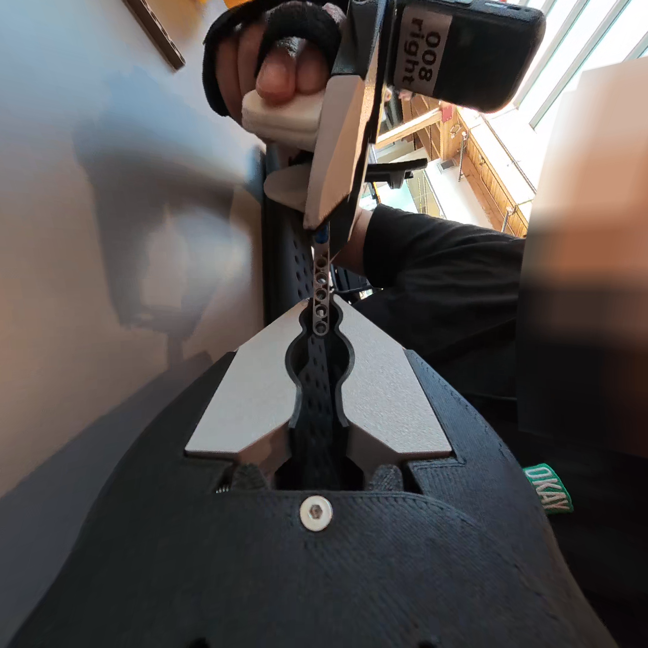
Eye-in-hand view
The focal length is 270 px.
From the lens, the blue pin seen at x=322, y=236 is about 12.3 centimeters away.
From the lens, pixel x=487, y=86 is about 16.7 centimeters away.
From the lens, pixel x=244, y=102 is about 12.9 centimeters away.
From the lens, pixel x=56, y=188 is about 10.7 centimeters away.
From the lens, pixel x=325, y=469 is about 22.0 centimeters away.
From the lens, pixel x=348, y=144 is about 11.2 centimeters away.
